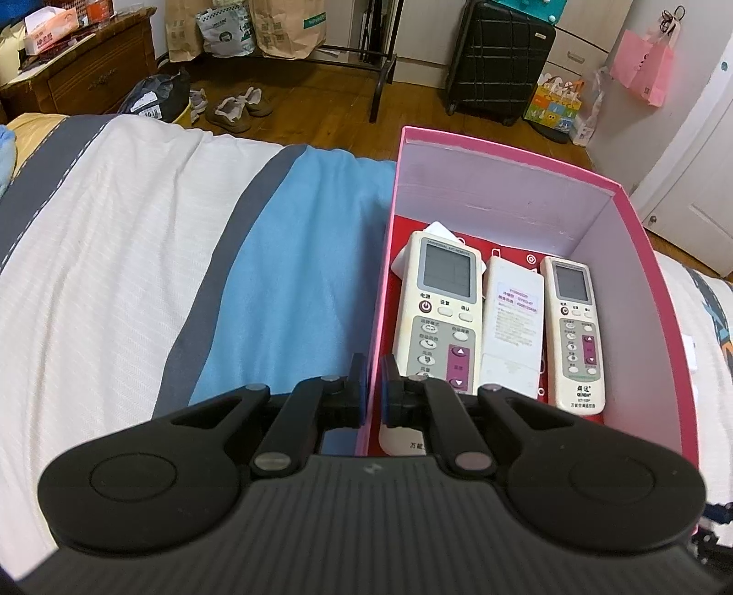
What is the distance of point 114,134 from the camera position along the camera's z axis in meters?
0.347

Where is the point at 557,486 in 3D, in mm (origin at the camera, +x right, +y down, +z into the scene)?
(34, 37, 47)

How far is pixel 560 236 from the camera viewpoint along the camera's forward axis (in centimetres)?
29.5

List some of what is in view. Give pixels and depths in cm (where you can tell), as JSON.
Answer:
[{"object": "pink box", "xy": [643, 258], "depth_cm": 20.6}, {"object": "wooden dresser", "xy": [77, 68]}, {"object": "black suitcase", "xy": [499, 60], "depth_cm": 106.2}]

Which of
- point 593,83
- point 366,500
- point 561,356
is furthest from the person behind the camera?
point 593,83

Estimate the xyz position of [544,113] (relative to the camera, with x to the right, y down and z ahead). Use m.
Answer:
(0.826, -0.809, 1.330)

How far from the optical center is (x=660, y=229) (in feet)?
3.607

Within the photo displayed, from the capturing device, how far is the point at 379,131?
1.147 meters

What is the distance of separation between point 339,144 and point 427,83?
68.0 centimetres

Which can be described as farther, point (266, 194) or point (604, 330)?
point (266, 194)

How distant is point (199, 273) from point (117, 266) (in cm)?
9.0

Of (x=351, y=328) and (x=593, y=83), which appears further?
(x=593, y=83)

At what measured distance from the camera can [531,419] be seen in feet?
0.240

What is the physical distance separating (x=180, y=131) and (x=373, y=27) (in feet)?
4.656

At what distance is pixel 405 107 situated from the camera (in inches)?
49.91

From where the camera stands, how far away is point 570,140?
1403 millimetres

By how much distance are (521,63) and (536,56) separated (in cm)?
7.5

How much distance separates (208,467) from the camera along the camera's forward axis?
5.4cm
